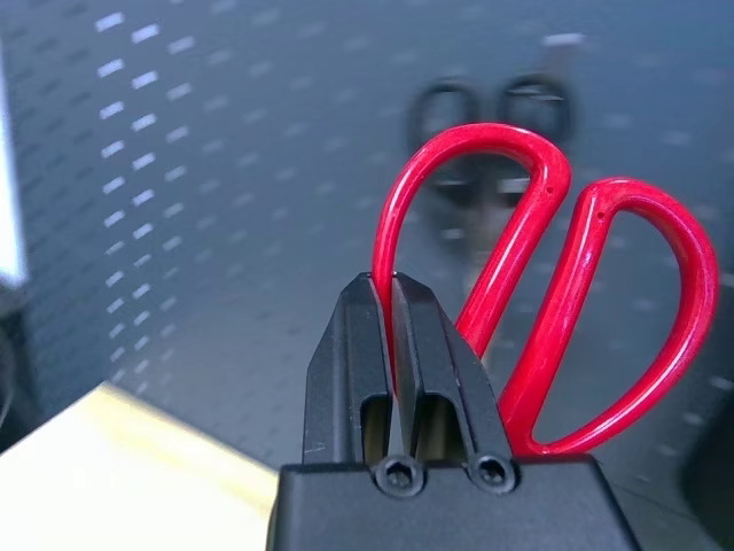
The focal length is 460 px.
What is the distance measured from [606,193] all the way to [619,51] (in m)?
0.10

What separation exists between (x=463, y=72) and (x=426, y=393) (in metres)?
0.17

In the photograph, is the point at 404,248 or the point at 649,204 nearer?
the point at 649,204

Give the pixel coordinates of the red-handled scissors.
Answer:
[531, 247]

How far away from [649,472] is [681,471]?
0.54 inches

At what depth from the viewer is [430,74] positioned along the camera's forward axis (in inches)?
8.31

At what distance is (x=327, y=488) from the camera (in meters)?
0.07

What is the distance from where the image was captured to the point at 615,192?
0.13 meters

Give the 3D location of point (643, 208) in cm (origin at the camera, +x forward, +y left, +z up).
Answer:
(13.0, -8.2, 2.0)

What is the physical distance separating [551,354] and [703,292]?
50 mm

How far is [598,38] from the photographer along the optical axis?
185mm

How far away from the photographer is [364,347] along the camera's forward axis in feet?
0.34

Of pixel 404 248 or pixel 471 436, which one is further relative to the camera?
pixel 404 248

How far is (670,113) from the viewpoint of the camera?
18.4cm

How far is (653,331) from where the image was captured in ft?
0.70

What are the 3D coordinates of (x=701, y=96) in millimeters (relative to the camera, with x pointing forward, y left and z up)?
(180, -137, 73)

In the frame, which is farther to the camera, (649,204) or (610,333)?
(610,333)

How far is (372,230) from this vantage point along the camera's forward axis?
0.806 ft
